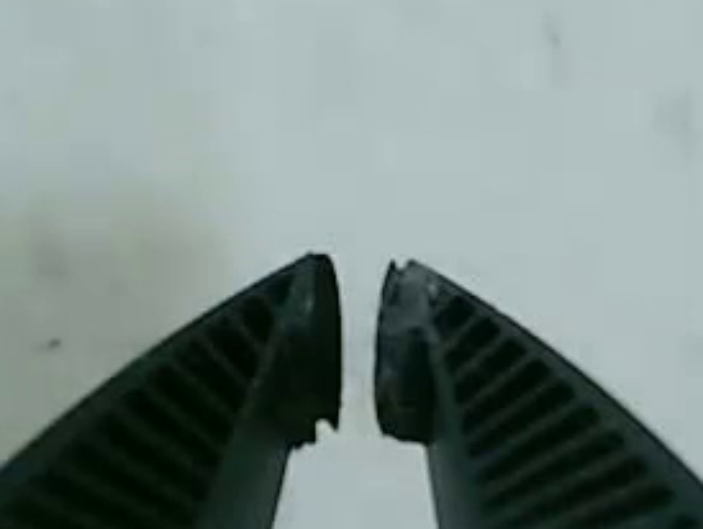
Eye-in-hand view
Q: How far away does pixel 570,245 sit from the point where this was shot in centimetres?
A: 17 cm
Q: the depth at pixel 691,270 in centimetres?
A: 18 cm
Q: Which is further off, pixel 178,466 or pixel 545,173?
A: Pixel 545,173
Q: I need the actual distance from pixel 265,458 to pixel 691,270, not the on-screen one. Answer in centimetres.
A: 9 cm
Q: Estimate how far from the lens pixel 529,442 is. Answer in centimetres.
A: 10 cm
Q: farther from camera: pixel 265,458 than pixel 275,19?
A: No
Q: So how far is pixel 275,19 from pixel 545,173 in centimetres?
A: 5 cm
